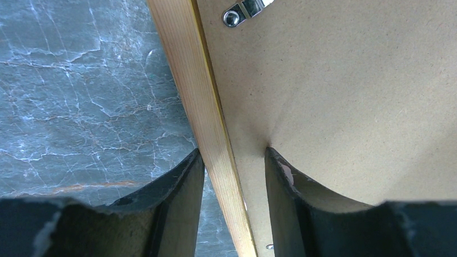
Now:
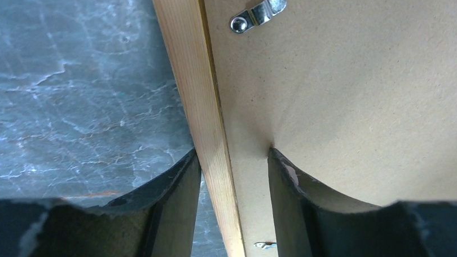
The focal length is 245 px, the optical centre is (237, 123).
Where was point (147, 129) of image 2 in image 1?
[173, 114]
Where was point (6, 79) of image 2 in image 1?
[42, 55]
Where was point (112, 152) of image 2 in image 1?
[135, 138]
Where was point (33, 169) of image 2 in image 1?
[54, 153]
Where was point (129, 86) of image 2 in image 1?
[161, 67]
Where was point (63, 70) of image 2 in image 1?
[99, 48]
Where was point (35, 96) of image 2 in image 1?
[67, 74]
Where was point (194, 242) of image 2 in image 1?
[205, 242]
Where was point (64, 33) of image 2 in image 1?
[105, 9]
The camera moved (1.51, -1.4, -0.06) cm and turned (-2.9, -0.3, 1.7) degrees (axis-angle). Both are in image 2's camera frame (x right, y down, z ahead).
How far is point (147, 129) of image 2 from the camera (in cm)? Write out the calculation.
Match in image 1: (173, 114)
Lens distortion: small
Corrected for the turn = (173, 114) rotated by (2.9, 0.3, -1.7) degrees = (174, 103)
Shift in x = 174 − 147 = 27 px
Pixels from centre = 174 − 237 = -63 px
Depth = (focal length × move right − pixels from centre × move ahead) ÷ shift = (245 × 1.51 − (-63) × (-0.06)) ÷ 27 = (369.95 − 3.78) ÷ 27 = 366.17 ÷ 27 = 13.6 cm
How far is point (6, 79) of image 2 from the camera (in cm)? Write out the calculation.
Match in image 1: (42, 55)
Lens distortion: small
Corrected for the turn = (42, 55) rotated by (2.9, 0.3, -1.7) degrees = (39, 48)
Shift in x = 39 − 6 = 33 px
Pixels from centre = 39 − 237 = -198 px
Depth = (focal length × move right − pixels from centre × move ahead) ÷ shift = (245 × 1.51 − (-198) × (-0.06)) ÷ 33 = (369.95 − 11.88) ÷ 33 = 358.07 ÷ 33 = 10.9 cm
